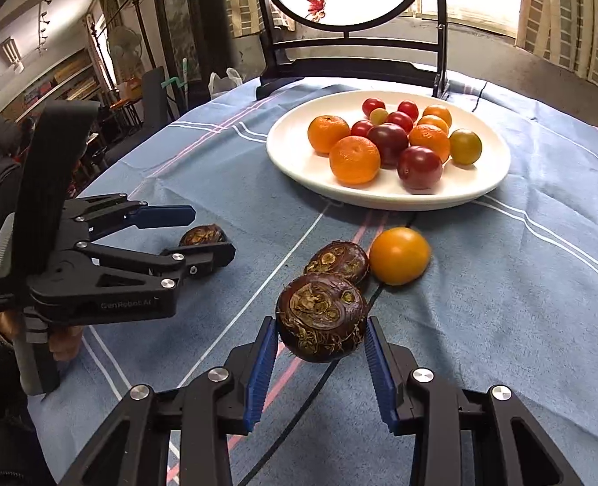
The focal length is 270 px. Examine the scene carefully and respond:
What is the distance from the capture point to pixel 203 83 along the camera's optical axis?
139.0cm

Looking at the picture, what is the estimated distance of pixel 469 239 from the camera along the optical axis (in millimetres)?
178

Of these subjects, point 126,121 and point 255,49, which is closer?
point 255,49

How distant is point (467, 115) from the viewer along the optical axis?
0.262m

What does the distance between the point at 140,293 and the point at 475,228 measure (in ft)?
0.757

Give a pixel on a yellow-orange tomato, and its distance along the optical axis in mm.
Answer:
[399, 255], 152 mm

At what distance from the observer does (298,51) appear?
114.5 centimetres

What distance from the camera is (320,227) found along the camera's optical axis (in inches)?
8.52

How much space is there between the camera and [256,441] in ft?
0.383

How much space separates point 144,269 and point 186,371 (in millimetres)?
72

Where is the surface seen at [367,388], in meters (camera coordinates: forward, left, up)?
(0.128, -0.036, -0.079)

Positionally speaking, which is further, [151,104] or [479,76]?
[151,104]

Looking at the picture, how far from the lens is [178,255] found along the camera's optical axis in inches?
5.81

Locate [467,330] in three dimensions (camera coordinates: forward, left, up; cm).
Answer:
(13.4, -10.1, -5.2)

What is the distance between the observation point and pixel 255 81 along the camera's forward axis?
572 millimetres

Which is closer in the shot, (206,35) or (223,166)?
(223,166)

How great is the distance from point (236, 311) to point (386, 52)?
1.200 metres

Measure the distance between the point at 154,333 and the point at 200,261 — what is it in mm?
75
